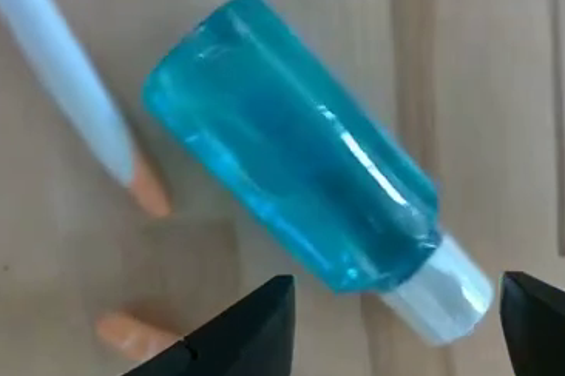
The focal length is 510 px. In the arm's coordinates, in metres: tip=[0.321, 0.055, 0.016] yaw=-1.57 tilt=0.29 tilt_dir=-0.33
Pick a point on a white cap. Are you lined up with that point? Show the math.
White cap: at (443, 295)
Going straight down, the gripper lands at: (403, 291)
Gap right in the image ≈ 0.010 m
Gap up in the image ≈ -0.002 m
Image right, in the arm's axes = (cos(yaw), sin(yaw)) = (cos(-1.57), sin(-1.57)) = (0.001, -1.000)
Image up, in the arm's axes = (-sin(yaw), cos(yaw)) = (1.000, 0.001)
Move = gap right × image right + gap up × image up = 0.010 × (0.001, -1.000) + (-0.002) × (1.000, 0.001) = (-0.002, -0.010) m
Target = tip + move = (0.321, 0.055) + (-0.002, -0.010) = (0.319, 0.045) m
Distance to move = √((-0.002)² + (-0.010)²) = 0.010 m
Lined up (within 0.02 m)? 0.010 < 0.02, so yes
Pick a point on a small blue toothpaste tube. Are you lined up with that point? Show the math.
Small blue toothpaste tube: at (303, 173)
Going straight down, the gripper lands at: (403, 291)
Gap right in the image ≈ -0.023 m
Gap up in the image ≈ 0.027 m
Image right, in the arm's axes = (cos(yaw), sin(yaw)) = (cos(-1.57), sin(-1.57)) = (0.001, -1.000)
Image up, in the arm's axes = (-sin(yaw), cos(yaw)) = (1.000, 0.001)
Move = gap right × image right + gap up × image up = -0.023 × (0.001, -1.000) + 0.027 × (1.000, 0.001) = (0.027, 0.023) m
Target = tip + move = (0.321, 0.055) + (0.027, 0.023) = (0.348, 0.078) m
Distance to move = √(0.027² + 0.023²) = 0.035 m
Lined up (within 0.02 m)? 0.035 ≥ 0.02, so no
